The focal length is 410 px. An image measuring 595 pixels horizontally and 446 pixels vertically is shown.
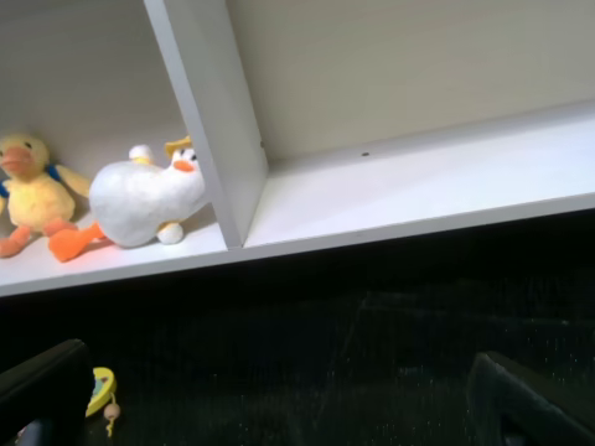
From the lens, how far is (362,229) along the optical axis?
308 millimetres

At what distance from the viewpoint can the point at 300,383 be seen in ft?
0.993

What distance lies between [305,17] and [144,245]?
285 millimetres

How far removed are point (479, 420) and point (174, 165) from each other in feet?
1.001

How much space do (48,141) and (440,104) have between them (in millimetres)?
445

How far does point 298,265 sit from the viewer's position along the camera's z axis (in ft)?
1.417

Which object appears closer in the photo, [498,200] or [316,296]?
[498,200]

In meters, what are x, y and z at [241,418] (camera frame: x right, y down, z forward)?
(-0.040, 0.139, 0.286)

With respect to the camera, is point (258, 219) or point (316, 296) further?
point (316, 296)

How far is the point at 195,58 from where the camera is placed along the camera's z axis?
283mm

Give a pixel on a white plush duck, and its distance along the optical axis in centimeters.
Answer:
(139, 197), 33.7 centimeters

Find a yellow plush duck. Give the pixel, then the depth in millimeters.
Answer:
(25, 186), 420 millimeters

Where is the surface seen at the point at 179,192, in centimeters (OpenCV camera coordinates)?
(-10.0, -2.6, 34.0)

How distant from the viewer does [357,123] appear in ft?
1.569

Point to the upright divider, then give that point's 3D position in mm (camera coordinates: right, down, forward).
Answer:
(206, 112), at (-65, -80, 290)

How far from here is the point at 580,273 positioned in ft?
1.102

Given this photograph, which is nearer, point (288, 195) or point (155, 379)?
point (155, 379)

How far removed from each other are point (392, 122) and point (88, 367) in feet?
1.454

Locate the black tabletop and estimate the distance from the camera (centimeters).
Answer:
(388, 309), 35.1 centimeters

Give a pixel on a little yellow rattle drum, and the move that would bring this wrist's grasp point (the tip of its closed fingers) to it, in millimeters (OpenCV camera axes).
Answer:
(103,395), offset (-155, 109, 222)

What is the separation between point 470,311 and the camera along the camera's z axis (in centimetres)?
32.8

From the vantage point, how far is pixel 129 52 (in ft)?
1.334
